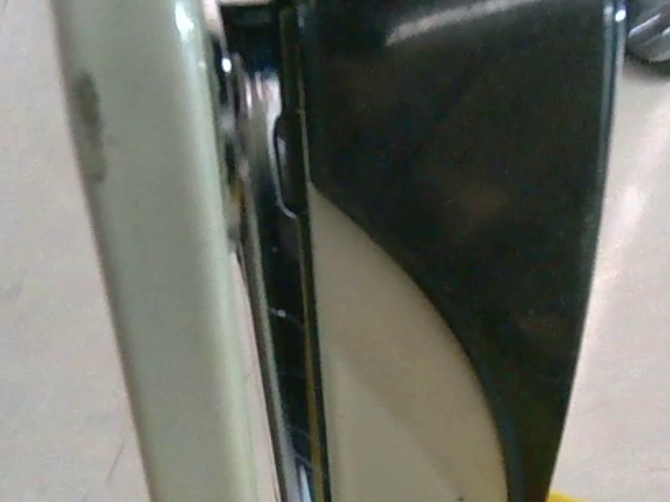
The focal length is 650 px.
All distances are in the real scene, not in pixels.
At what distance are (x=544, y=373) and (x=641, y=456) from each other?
0.19m

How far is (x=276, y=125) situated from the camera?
4.9 centimetres

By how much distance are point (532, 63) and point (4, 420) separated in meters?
0.21

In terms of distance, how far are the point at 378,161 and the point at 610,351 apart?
199 millimetres

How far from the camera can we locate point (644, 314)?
0.722 feet

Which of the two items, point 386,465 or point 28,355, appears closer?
point 386,465

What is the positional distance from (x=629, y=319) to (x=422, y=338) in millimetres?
193

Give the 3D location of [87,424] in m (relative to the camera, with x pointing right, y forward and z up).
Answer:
(-0.079, 0.204, -0.055)

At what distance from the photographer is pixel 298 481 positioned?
73mm

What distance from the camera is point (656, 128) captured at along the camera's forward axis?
0.22 m

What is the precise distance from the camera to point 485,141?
47 millimetres

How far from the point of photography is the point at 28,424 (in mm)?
203

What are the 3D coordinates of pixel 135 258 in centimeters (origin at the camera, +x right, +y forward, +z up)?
(-1.3, 4.3, -0.1)

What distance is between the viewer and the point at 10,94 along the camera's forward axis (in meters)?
0.21

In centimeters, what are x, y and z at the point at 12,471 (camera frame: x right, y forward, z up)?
(-10.2, 20.2, -7.0)

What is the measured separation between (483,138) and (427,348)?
0.02m

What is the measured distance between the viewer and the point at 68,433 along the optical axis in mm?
204

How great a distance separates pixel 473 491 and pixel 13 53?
0.21 metres

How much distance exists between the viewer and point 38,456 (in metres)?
0.20

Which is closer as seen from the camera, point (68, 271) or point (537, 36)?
point (537, 36)

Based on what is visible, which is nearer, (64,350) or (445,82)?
(445,82)
